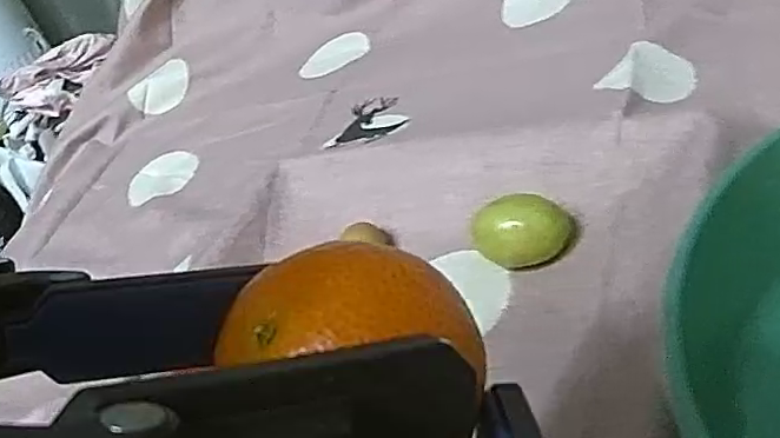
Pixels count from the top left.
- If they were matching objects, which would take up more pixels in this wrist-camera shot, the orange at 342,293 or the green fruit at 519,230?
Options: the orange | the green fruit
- the orange
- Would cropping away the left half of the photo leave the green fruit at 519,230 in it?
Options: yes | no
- yes
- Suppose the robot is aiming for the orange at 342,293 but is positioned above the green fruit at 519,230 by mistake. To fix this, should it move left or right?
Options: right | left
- left
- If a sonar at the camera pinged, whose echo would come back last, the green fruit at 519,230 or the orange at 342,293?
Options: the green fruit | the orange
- the green fruit
